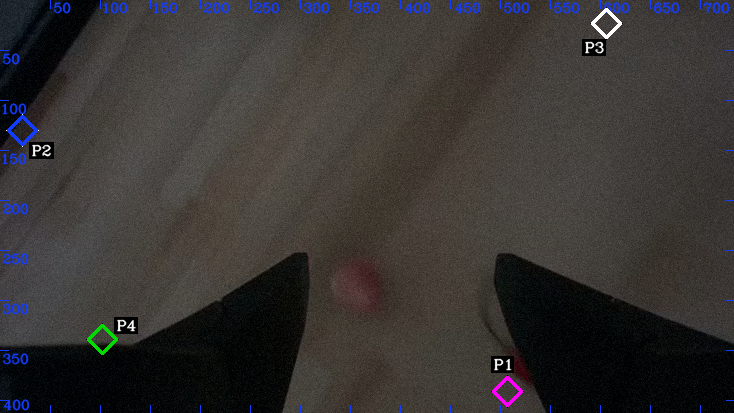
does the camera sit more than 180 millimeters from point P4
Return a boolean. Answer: true
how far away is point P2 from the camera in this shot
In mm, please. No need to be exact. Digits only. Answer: 266
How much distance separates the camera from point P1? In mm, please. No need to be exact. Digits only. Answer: 186
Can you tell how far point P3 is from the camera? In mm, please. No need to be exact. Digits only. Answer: 203
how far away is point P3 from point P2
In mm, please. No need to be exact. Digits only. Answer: 390
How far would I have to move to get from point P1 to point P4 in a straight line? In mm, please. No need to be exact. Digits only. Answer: 241
